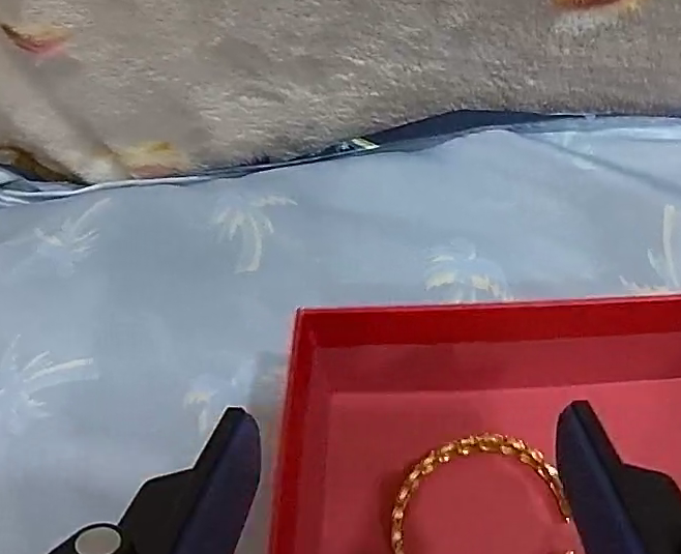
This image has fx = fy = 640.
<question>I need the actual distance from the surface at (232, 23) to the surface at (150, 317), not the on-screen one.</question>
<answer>5.0 inches</answer>
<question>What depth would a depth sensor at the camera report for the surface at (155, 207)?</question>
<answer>11.7 inches</answer>
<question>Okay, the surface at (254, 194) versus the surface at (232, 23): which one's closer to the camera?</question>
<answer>The surface at (232, 23)</answer>
